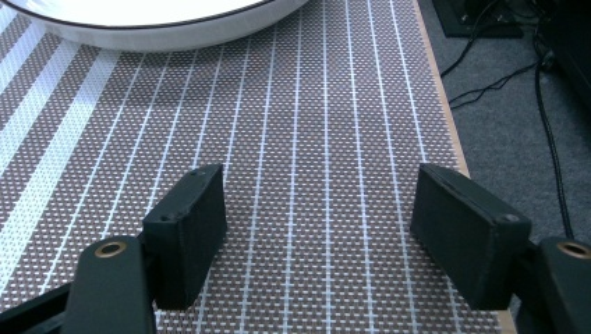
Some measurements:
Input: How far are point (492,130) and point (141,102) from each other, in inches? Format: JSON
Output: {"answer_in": 42.5}
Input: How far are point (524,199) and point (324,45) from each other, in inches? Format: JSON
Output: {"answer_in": 36.9}
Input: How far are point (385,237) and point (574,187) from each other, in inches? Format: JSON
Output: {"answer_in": 42.4}
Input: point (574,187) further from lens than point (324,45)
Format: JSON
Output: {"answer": true}
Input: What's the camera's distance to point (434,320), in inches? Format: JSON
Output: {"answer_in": 3.6}
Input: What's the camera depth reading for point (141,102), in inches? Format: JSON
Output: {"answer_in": 5.3}
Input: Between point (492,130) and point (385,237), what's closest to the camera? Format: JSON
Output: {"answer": "point (385,237)"}
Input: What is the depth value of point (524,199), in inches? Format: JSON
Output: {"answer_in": 32.9}
